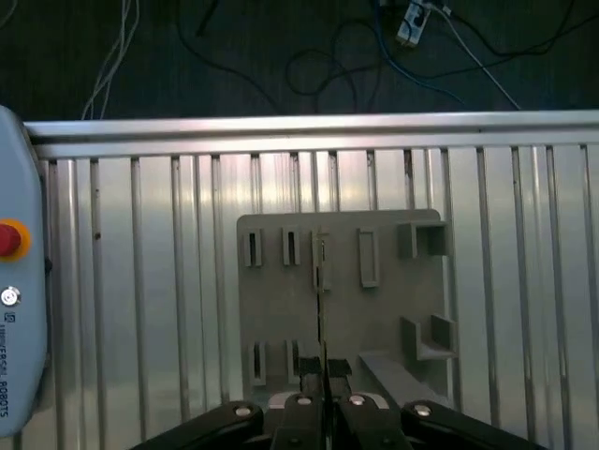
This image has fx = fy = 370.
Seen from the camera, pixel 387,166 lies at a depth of 39 cm.
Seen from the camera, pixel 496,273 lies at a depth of 39 cm.
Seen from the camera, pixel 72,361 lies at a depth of 36 cm.
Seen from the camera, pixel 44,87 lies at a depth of 117 cm.
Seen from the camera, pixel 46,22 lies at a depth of 118 cm.
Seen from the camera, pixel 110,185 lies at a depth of 37 cm.
